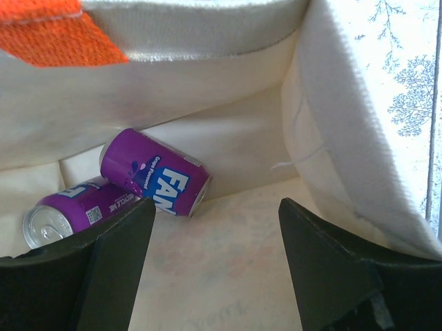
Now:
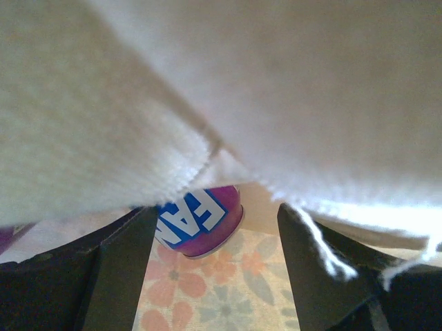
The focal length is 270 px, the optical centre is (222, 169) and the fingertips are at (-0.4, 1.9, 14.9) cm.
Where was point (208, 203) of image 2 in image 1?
[175, 175]
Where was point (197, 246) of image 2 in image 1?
[183, 203]
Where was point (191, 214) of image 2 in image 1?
[169, 185]
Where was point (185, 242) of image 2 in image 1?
[175, 203]
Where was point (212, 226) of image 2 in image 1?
[183, 187]
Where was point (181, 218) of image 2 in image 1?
[165, 190]
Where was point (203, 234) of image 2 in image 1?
[180, 194]
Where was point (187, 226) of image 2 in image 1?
[170, 192]
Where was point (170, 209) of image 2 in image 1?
[157, 187]
